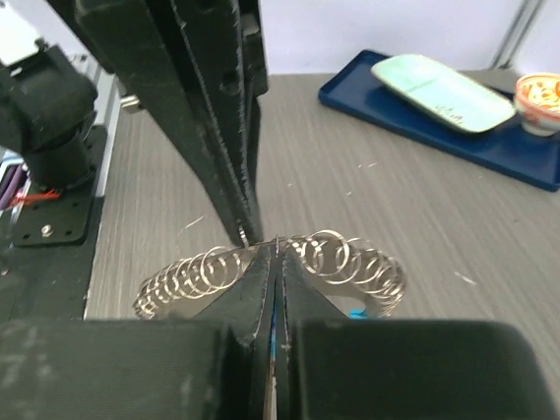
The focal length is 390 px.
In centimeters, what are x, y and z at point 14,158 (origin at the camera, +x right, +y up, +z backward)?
(-32.9, 6.3, -47.4)

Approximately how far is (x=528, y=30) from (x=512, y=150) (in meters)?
0.333

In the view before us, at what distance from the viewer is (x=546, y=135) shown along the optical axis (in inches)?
22.17

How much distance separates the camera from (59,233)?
0.392 m

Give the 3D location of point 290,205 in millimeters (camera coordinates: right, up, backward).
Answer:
(12, 6, -447)

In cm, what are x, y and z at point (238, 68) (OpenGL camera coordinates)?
(-1.6, 5.4, -14.7)

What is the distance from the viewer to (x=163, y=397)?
0.030 m

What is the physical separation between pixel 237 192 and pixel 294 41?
1.897 feet

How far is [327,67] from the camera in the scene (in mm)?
719

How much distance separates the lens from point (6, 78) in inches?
12.71

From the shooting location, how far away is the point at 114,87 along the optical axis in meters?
0.595

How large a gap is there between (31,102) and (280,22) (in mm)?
438

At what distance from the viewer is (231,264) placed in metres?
0.202

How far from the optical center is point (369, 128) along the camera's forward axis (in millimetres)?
560

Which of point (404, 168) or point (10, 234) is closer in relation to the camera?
point (10, 234)

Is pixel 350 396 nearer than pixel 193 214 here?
Yes

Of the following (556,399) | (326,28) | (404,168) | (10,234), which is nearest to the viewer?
(556,399)

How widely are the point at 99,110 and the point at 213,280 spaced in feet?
1.475

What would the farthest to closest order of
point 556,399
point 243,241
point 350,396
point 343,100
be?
point 343,100 → point 556,399 → point 243,241 → point 350,396

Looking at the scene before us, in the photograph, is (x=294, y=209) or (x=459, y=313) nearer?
(x=459, y=313)

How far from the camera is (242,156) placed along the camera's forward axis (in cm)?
16.7

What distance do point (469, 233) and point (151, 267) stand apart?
34.9cm

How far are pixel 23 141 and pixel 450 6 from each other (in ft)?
2.264
